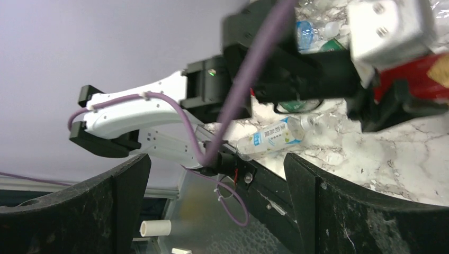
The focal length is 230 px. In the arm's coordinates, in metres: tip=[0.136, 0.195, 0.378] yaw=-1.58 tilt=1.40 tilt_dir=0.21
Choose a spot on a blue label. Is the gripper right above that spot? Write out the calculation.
Blue label: pixel (256, 137)
Where the gripper would land: (406, 196)
Error right in the image ≈ -0.249 m
Error up in the image ≈ 0.166 m
Image right, in the arm's axes = (cos(yaw), sin(yaw)) = (cos(-1.58), sin(-1.58)) = (-0.009, -1.000)
Image up, in the arm's axes = (-sin(yaw), cos(yaw)) = (1.000, -0.009)
Move = error right * image right + error up * image up = -0.249 * (-0.009, -1.000) + 0.166 * (1.000, -0.009) = (0.168, 0.248) m
New position = tip + move = (0.136, 0.195) + (0.168, 0.248) = (0.304, 0.443) m
Distance to move = sqrt(0.168^2 + 0.248^2) = 0.300 m
Lined up (within 0.02 m)? 0.300 >= 0.02, so no
